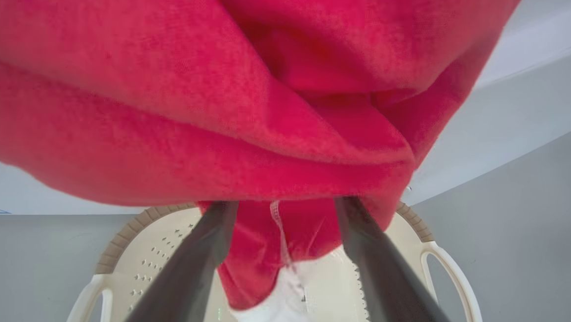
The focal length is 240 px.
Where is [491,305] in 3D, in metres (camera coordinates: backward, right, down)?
(-0.365, 0.318, 0.224)

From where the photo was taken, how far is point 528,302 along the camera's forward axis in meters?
0.381

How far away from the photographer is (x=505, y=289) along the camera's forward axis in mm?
383

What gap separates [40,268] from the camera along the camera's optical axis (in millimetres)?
273

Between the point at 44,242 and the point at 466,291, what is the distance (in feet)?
1.437

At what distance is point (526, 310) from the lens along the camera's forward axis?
0.373 m

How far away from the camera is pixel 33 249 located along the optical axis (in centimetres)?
28.0

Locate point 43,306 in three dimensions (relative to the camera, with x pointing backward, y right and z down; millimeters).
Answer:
(-259, -273, 166)

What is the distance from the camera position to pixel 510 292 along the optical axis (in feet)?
1.255

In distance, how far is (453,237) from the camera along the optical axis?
401 millimetres

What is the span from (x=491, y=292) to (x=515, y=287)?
0.183 feet

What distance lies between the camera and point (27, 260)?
0.899ft

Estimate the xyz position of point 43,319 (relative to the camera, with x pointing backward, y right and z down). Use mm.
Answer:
(-253, -269, 177)

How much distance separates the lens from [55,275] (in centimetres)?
27.4
